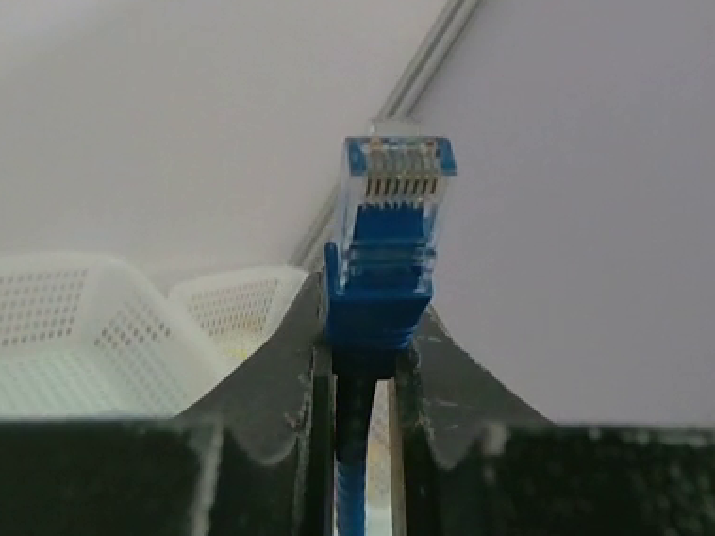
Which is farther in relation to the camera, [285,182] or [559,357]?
[285,182]

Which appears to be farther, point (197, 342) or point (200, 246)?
point (200, 246)

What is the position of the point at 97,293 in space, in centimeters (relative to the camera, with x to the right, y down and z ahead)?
(-28.2, 2.7, 81.0)

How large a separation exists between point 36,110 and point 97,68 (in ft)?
0.205

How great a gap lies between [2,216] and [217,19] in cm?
27.2

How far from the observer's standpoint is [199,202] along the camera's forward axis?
851 millimetres

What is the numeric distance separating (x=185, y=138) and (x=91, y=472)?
0.768 metres

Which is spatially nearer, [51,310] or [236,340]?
[51,310]

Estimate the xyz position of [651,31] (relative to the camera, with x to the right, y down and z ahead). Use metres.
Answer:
(0.326, -0.261, 0.785)

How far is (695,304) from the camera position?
0.776 meters

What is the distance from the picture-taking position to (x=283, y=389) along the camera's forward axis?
89 mm

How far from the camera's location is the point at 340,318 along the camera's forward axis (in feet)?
0.333

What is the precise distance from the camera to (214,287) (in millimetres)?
896

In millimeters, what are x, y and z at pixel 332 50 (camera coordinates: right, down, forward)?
(-28, -248, 822)

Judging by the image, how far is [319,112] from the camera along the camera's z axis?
0.880 meters

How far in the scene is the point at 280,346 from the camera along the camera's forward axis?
0.105 metres

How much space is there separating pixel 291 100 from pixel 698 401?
550 millimetres

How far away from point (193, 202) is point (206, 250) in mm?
92

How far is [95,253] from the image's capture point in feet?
2.614

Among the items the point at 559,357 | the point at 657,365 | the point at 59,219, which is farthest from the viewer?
the point at 559,357

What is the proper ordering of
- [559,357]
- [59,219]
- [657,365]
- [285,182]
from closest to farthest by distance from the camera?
1. [59,219]
2. [657,365]
3. [559,357]
4. [285,182]

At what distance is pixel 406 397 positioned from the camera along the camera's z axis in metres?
0.090

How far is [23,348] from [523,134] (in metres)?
0.605
